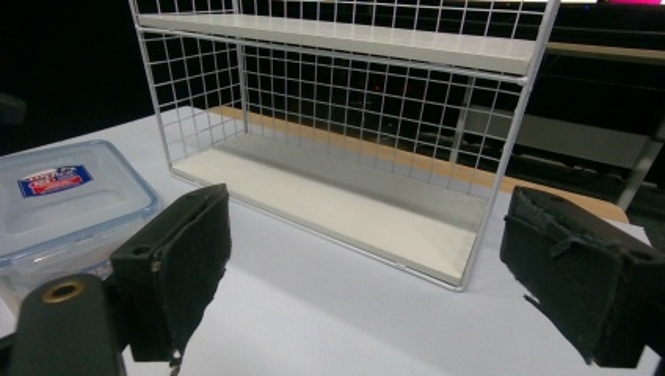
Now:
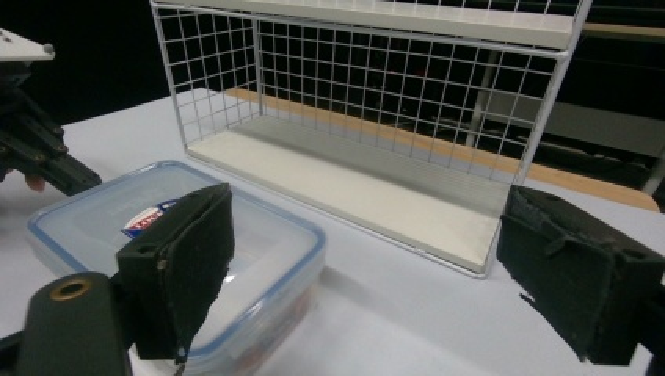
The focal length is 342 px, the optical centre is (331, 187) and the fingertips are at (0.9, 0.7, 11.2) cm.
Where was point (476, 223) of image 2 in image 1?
[454, 237]
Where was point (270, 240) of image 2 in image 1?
[250, 257]
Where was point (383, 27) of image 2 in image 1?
[362, 52]
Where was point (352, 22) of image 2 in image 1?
[332, 47]
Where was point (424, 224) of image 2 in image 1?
[404, 239]
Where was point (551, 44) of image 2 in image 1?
[514, 71]
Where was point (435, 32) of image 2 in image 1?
[411, 58]
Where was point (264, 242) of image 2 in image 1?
[244, 259]
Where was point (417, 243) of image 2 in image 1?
[397, 257]
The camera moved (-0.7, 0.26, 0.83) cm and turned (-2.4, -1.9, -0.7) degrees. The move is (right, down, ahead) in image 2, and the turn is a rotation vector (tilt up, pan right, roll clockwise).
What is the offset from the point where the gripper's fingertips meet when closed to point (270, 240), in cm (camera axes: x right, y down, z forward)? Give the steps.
Same point in image 1: (250, 257)
Lens distortion: small
Without the rotation = (250, 257) rotated by (2.4, 1.9, 0.7) degrees = (262, 241)
Parallax in x = 262 - 270 = -8 px, too small to triangulate
Estimated depth ≈ 24.5 cm
Right of the camera = (x - centre x) * depth / focal length = (270 - 331) * 24.5 / 342 = -4.4 cm
Down from the camera = (y - centre y) * depth / focal length = (240 - 187) * 24.5 / 342 = 3.8 cm
Offset = (right, down, depth) - fingertips = (-4.4, 3.8, 24.5) - (0.9, 0.7, 11.2) = (-5.3, 3.1, 13.3) cm
Between the fingers? no
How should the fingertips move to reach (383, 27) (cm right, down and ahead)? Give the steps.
Same point in image 1: (362, 52)
Lens distortion: small
Without the rotation = (362, 52) rotated by (2.4, 1.9, 0.7) degrees = (376, 35)
Parallax in y = 35 - 27 = 8 px, too small to triangulate
Estimated depth ≈ 25.7 cm
Right of the camera = (x - centre x) * depth / focal length = (383 - 331) * 25.7 / 342 = 3.9 cm
Down from the camera = (y - centre y) * depth / focal length = (27 - 187) * 25.7 / 342 = -12.0 cm
Offset = (right, down, depth) - fingertips = (3.9, -12.0, 25.7) - (0.9, 0.7, 11.2) = (3.0, -12.7, 14.5) cm
Between the fingers? no
